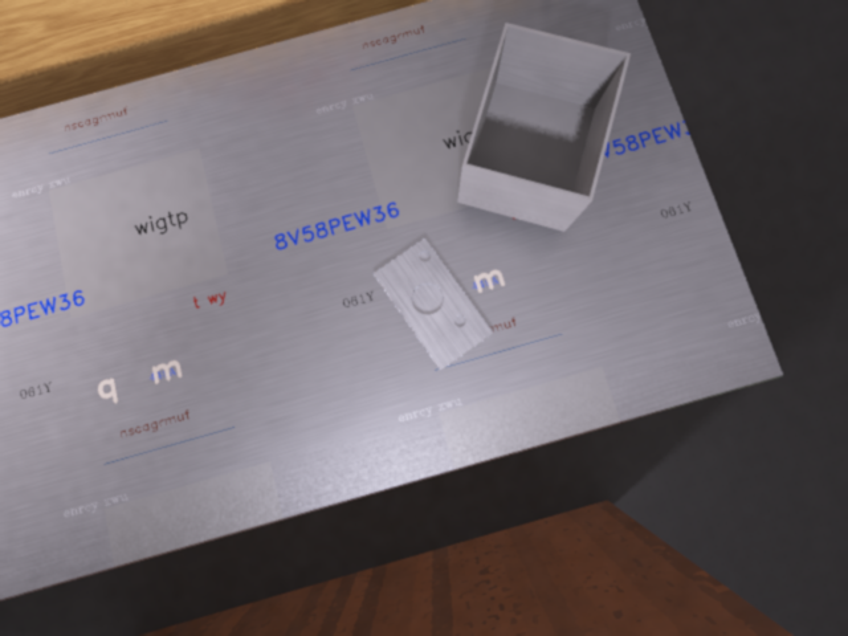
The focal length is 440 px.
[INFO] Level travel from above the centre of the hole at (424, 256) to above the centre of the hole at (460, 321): 7.7 cm
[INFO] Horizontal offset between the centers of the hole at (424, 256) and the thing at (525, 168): 16.0 cm
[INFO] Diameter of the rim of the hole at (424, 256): 1.2 cm
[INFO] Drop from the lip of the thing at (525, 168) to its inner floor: 8.0 cm
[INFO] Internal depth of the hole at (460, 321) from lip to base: 0.3 cm
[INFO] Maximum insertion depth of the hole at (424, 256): 0.4 cm
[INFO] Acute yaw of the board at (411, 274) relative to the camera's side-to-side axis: 55 degrees
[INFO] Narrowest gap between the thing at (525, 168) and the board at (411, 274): 5.4 cm
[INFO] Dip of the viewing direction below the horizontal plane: 82 degrees
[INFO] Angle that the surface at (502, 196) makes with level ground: 90 degrees
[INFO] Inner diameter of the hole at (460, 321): 1.2 cm
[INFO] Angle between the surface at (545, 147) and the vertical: 90 degrees
